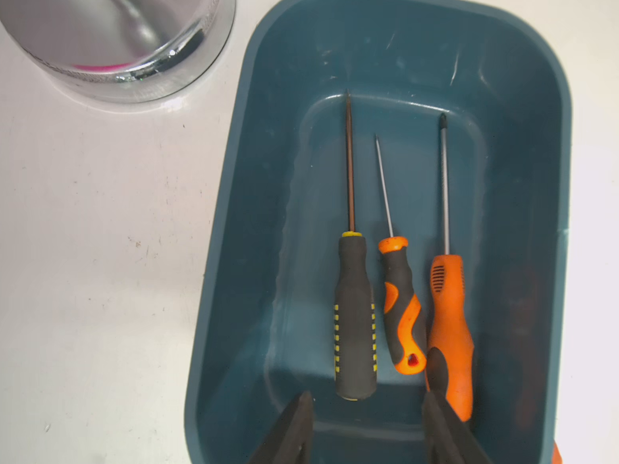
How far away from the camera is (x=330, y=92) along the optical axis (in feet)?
0.627

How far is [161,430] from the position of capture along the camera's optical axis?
0.188 m

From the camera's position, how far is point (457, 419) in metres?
0.068

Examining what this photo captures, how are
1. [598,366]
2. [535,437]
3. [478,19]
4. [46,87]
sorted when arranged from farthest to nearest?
[46,87] → [598,366] → [478,19] → [535,437]

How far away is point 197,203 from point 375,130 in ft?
0.450

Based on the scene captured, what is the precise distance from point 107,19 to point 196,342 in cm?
20.5

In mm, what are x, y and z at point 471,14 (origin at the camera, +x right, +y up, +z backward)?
(82, 104, -129)

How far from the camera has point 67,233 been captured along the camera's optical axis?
0.703 ft

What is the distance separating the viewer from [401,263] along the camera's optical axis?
160mm

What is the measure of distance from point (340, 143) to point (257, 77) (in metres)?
0.073

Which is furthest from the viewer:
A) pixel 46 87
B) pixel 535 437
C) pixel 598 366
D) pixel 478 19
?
pixel 46 87

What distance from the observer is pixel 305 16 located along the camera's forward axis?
0.146 meters

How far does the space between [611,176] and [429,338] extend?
0.189 metres

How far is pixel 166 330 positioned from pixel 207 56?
18.0 cm

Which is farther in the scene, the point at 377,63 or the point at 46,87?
the point at 46,87

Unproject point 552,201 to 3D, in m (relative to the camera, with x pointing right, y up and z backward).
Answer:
(0.124, 0.015, -0.119)

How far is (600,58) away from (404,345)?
0.269 m

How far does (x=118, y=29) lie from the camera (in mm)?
201

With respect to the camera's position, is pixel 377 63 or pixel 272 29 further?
pixel 377 63

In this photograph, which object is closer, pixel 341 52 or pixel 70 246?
pixel 341 52

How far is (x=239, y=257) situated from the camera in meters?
0.148

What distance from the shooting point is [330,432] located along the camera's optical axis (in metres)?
0.168

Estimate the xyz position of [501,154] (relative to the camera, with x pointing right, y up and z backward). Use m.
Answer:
(0.130, 0.050, -0.165)
